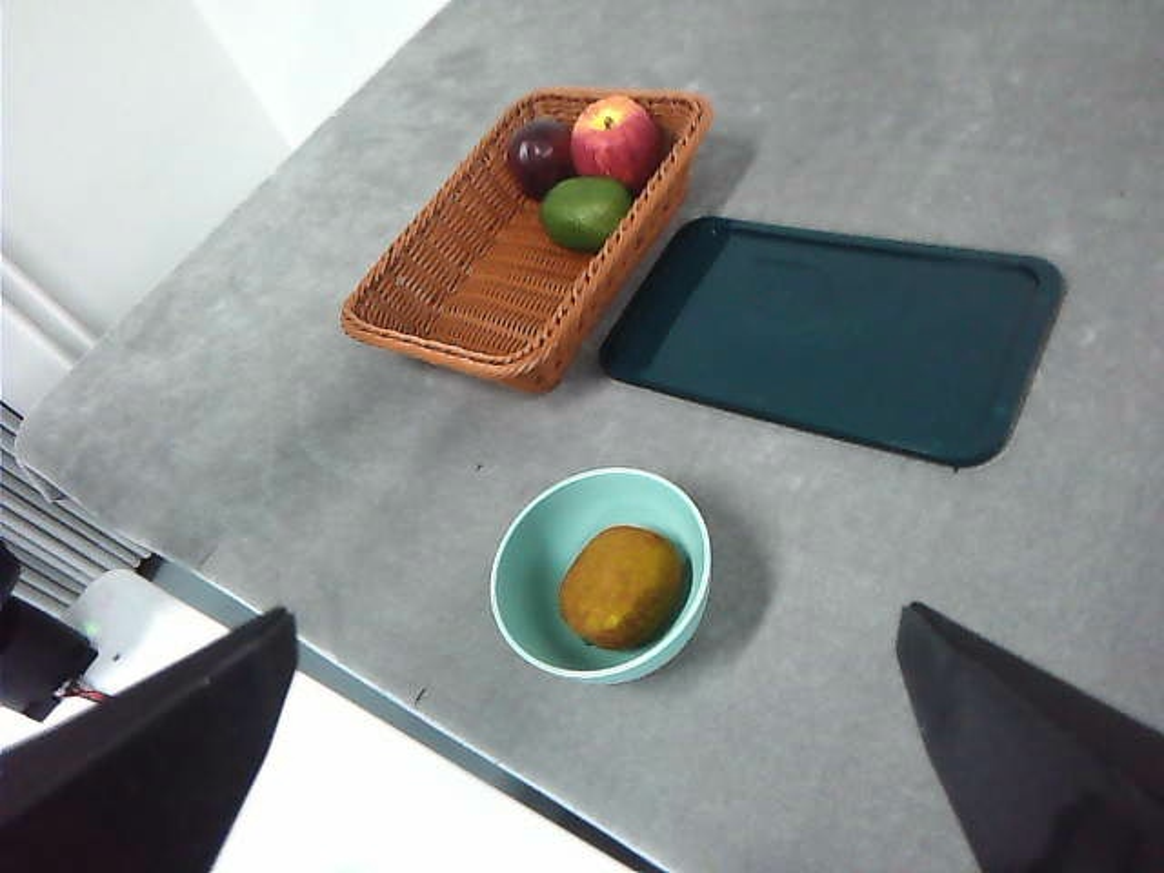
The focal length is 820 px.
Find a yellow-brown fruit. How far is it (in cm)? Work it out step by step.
Pixel: (622, 586)
Opposite edges: (585, 641), (661, 536)
Span in the image = √((661 - 585)² + (641 - 536)²) = 130 px
True span ≈ 6.8 cm
Depth = focal length · true span / span in the image = 820 · 6.8 / 130 = 42.9 cm
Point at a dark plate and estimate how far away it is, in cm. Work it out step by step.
Pixel: (837, 331)
Opposite edges: (646, 276), (1035, 372)
Span in the image = √((1035 - 646)² + (372 - 276)²) = 401 px
True span ≈ 26.9 cm
Depth = focal length · true span / span in the image = 820 · 26.9 / 401 = 55.0 cm
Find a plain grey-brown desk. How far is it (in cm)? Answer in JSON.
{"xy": [873, 110], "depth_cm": 65.6}
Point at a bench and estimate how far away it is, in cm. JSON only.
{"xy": [330, 457], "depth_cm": 61.3}
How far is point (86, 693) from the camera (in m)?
0.537
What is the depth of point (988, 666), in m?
0.099
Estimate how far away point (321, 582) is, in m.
0.545
